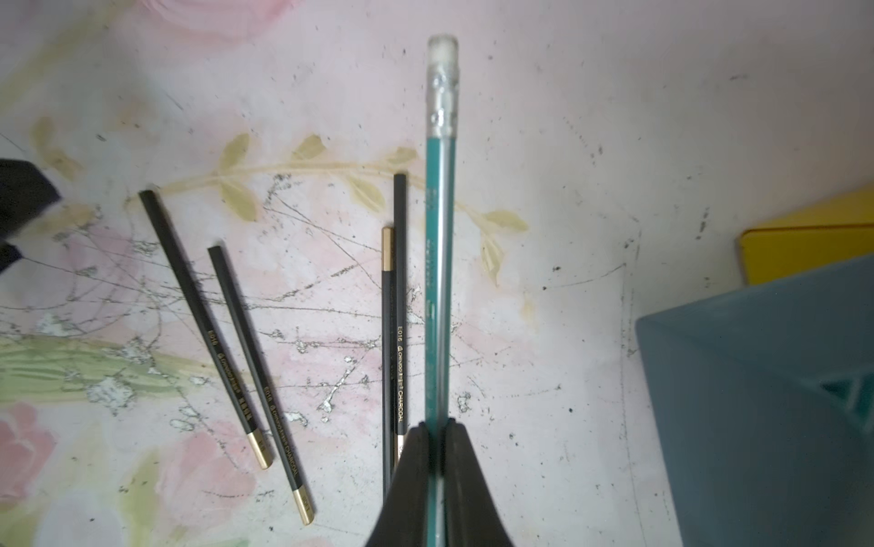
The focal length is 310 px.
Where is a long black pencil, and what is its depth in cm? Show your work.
Position in the image: (216, 255)
Endpoints: (215, 246), (310, 522)
Size in pixels = sqrt((310 - 215)^2 + (522 - 246)^2) = 292 px
Physical size: about 17.5 cm
Distance from the camera = focal length * physical size / size in pixels = 310 * 17.5 / 292 = 18.6 cm
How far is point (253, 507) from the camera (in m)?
0.204
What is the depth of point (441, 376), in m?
0.086
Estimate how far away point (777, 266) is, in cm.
17.5
